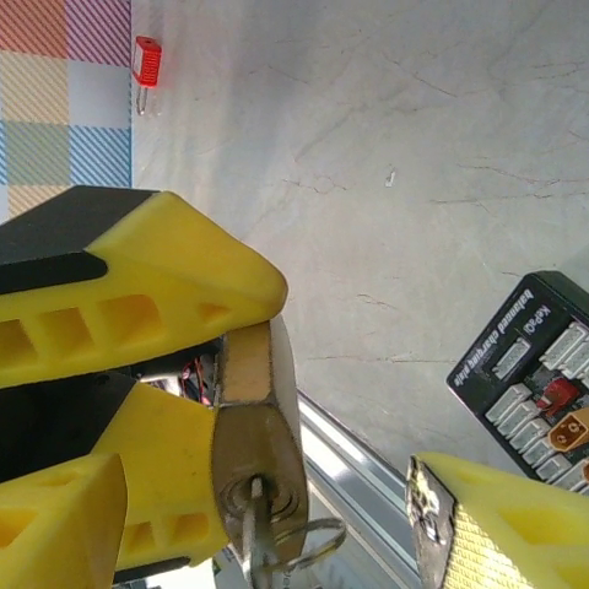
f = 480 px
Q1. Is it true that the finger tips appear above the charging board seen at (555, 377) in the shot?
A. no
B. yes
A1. A

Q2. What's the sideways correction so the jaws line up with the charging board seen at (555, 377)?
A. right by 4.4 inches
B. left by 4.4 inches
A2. A

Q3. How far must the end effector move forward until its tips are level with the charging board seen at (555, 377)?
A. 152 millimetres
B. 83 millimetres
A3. B

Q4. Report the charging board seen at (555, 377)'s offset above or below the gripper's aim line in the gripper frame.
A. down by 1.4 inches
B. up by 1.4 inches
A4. A

